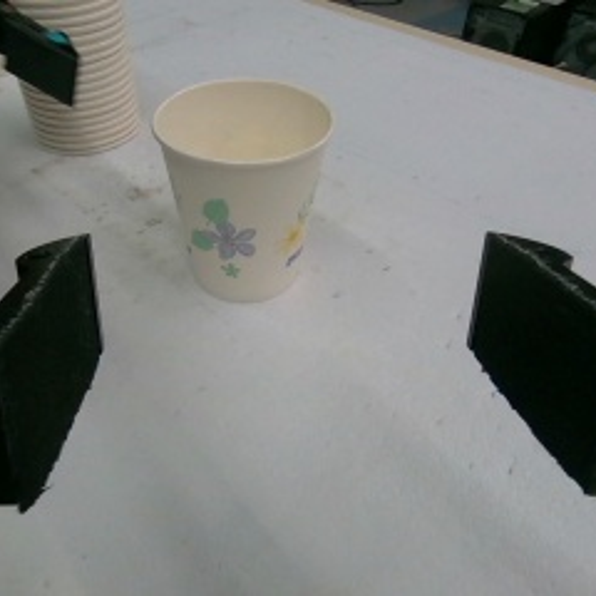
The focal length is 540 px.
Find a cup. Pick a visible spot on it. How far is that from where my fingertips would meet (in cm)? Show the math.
Where the fingertips would meet: pixel (285, 328), depth ≈ 11.2 cm
Cup: pixel (242, 130), depth ≈ 24.8 cm
Forward = object depth - fingertip depth = 24.8 - 11.2 = 13.6 cm
Right of the fingertips ≈ -0.9 cm
Down from the fingertips ≈ -8.3 cm
Distance = √(forward² + right² + down²) = √(13.6² + (-0.9)² + (-8.3)²) = 16.0 cm
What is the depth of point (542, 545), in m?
0.175
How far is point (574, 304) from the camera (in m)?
0.081
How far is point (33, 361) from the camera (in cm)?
8.1
